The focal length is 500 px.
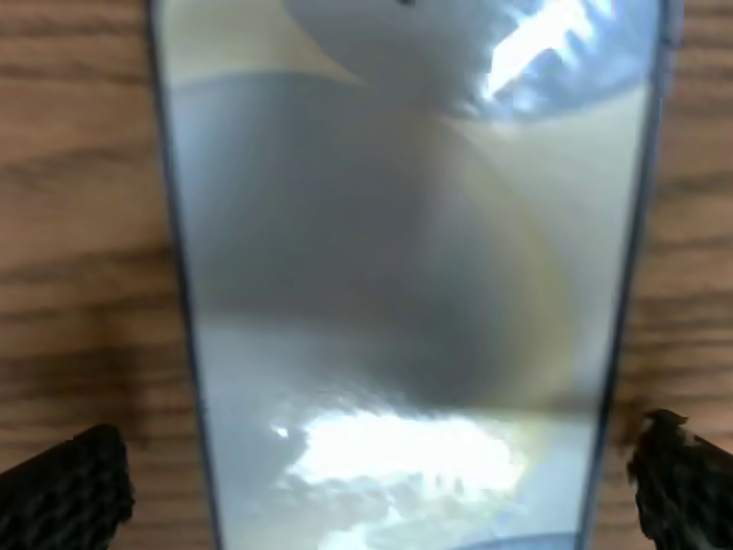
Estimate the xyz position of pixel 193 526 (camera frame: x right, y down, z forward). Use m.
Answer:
(-0.039, 0.056, 0.110)

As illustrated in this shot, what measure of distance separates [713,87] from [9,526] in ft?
0.40

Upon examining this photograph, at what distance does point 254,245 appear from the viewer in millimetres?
89

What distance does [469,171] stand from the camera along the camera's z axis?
0.274 ft

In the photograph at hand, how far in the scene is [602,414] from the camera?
0.323 ft

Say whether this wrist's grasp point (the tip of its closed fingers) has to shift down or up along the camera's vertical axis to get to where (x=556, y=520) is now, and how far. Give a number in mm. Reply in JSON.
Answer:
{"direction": "down", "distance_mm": 19}

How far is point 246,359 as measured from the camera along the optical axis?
96 mm

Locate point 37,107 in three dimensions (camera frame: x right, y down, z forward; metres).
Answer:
(-0.055, -0.028, 0.082)

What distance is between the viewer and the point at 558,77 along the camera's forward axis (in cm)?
7.9

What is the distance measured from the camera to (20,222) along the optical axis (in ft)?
0.29

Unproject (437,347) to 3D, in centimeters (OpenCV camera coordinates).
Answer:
(1.3, 1.4, 9.4)

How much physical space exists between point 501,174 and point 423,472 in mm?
62

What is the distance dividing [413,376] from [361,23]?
6.3 cm

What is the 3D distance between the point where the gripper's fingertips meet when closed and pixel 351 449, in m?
0.007

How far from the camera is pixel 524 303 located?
91mm

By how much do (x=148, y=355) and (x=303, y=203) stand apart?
0.142 ft

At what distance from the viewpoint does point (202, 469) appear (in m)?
0.10

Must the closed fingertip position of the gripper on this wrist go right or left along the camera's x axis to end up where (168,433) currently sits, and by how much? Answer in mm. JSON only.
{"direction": "left", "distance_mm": 40}

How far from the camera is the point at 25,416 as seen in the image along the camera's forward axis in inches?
4.00

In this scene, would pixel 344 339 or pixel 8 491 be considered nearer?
pixel 8 491

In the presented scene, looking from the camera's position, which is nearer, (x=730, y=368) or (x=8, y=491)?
(x=8, y=491)

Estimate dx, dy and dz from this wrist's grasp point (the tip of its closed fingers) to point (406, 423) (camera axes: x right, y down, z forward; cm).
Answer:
(0.9, -0.4, 0.4)

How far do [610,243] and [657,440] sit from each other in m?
0.04

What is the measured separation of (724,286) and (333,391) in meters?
0.07
